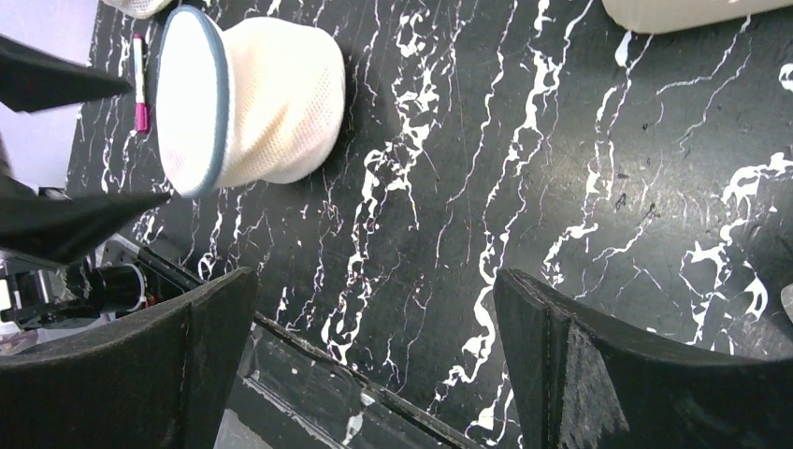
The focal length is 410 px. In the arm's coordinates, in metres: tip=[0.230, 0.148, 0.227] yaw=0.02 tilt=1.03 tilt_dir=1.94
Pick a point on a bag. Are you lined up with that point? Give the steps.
Bag: at (267, 94)
Spot straight below the gripper: (507, 262)
Offset right in the image ≈ -0.165 m
Offset up in the image ≈ 0.137 m
Image right, in the arm's axes = (cos(yaw), sin(yaw)) = (cos(0.02), sin(0.02)) = (1.000, 0.020)
Image up, in the arm's axes = (-sin(yaw), cos(yaw)) = (-0.020, 1.000)
Move = offset right * image right + offset up * image up = -0.165 * (1.000, 0.020) + 0.137 * (-0.020, 1.000) = (-0.168, 0.134) m
Goal = tip + move = (0.230, 0.148) + (-0.168, 0.134) = (0.062, 0.282) m
Length of the move = sqrt((-0.168)^2 + 0.134^2) = 0.215 m
Lined up (within 0.02 m)? 0.215 >= 0.02, so no
